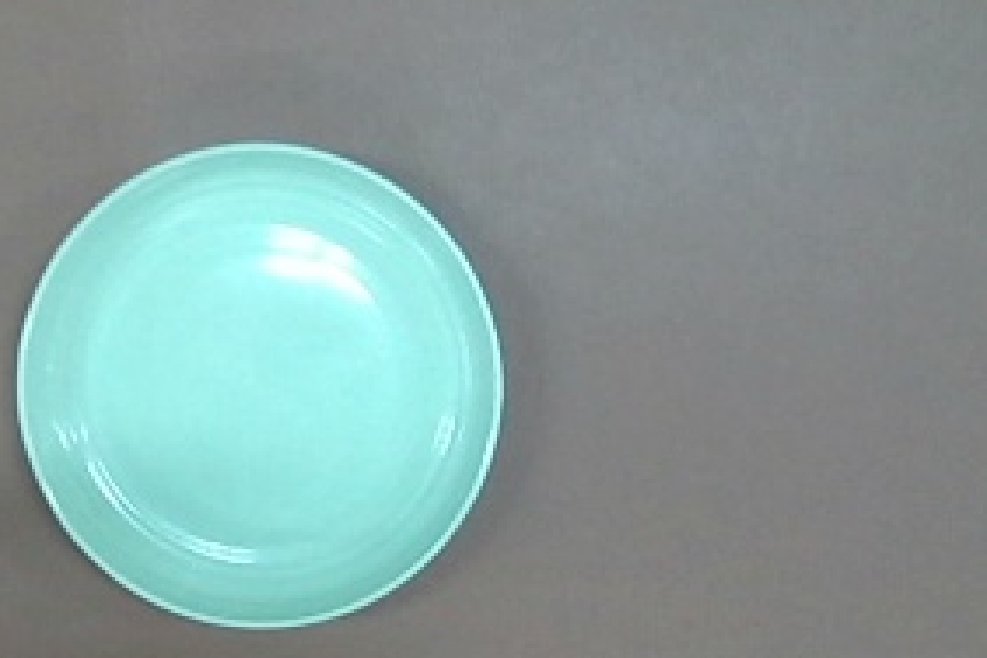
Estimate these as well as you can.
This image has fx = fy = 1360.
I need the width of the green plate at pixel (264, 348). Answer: 19.8 cm
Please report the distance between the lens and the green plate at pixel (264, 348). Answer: 57.1 cm
